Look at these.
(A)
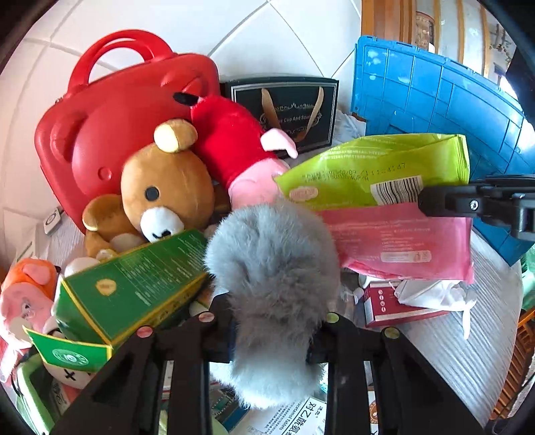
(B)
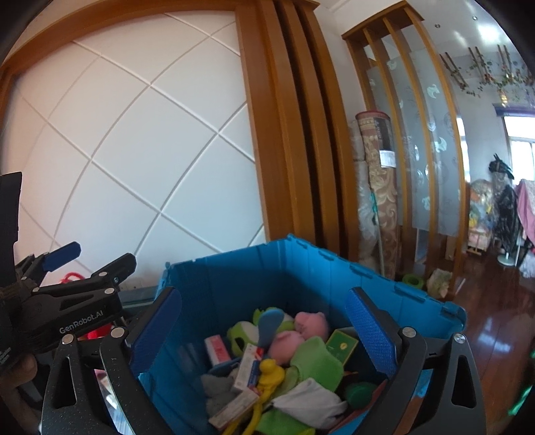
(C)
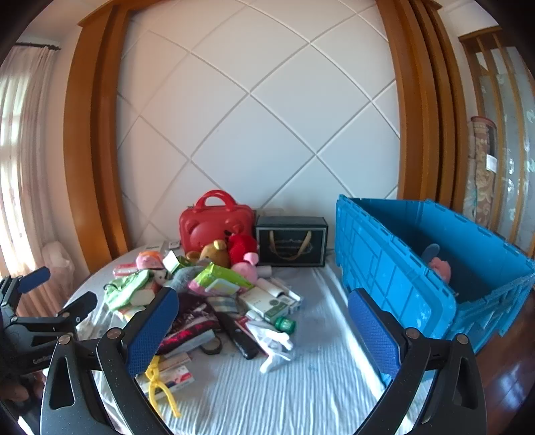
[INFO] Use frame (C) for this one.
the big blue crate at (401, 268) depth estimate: 10.2 in
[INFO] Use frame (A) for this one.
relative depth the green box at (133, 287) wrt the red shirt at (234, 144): -4.4 in
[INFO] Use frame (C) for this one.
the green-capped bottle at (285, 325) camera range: 19.3 in
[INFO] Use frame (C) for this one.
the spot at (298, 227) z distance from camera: 29.7 in
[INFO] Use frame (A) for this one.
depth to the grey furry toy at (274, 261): 3.2 in
